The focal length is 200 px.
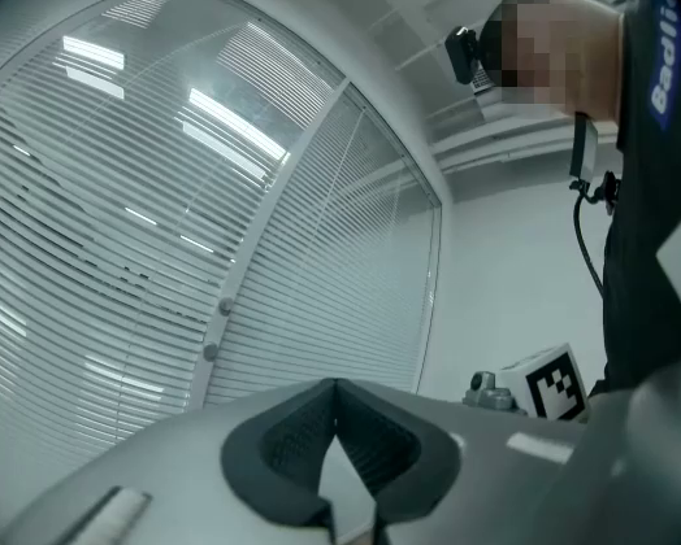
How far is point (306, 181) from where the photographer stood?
0.59 meters

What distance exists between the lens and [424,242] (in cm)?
113.9

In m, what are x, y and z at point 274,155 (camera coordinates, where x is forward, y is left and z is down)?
(0.523, 0.192, -0.351)

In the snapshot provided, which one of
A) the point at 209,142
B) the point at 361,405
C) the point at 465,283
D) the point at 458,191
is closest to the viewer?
the point at 361,405

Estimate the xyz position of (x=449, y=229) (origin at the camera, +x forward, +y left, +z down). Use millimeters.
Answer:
(1411, -842, -347)

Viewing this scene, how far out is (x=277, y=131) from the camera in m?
0.53

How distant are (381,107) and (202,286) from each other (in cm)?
128.0

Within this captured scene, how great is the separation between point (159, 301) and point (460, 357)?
1.40 metres

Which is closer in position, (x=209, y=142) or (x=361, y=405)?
(x=361, y=405)

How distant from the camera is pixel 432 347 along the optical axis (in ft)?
3.39

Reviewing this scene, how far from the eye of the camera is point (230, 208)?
1.423 ft

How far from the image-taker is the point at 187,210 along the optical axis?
36.6 cm

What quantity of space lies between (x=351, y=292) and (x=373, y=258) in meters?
0.19

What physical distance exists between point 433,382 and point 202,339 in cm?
120.6

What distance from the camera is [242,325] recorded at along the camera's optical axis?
419 millimetres

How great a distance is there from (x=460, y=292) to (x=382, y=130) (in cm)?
114.4

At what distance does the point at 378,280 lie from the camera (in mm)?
789

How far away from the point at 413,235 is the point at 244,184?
2.875ft

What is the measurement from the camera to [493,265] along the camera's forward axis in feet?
3.90

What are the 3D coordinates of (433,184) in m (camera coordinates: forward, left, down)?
(1.292, -0.667, -0.640)

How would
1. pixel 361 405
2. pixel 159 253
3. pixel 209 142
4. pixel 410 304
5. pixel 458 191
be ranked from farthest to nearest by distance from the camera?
pixel 458 191 > pixel 410 304 > pixel 209 142 > pixel 159 253 > pixel 361 405

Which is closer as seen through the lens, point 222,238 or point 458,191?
point 222,238

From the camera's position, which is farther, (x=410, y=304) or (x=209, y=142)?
(x=410, y=304)
